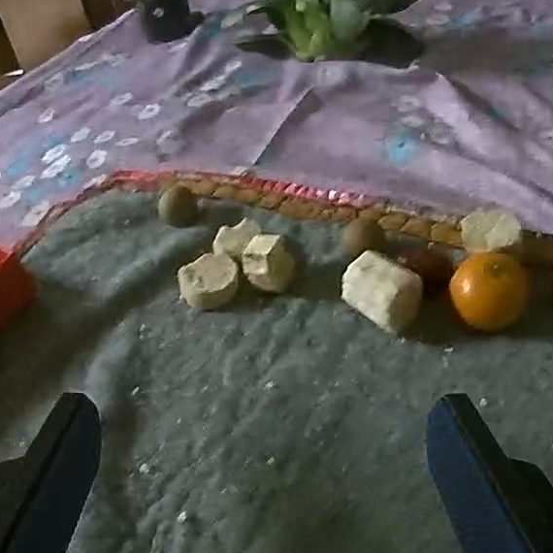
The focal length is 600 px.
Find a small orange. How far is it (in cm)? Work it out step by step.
Location: (489, 287)
Edges: (489, 251), (489, 331)
Size in the image = 331 − 251 = 80 px
Real size ≈ 3.3 cm
Distance from the camera = focal length × real size ÷ size in the image = 600 × 3.3 ÷ 80 = 24.8 cm
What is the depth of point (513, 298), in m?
0.23
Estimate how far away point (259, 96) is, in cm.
46.3
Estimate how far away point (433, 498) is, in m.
0.19
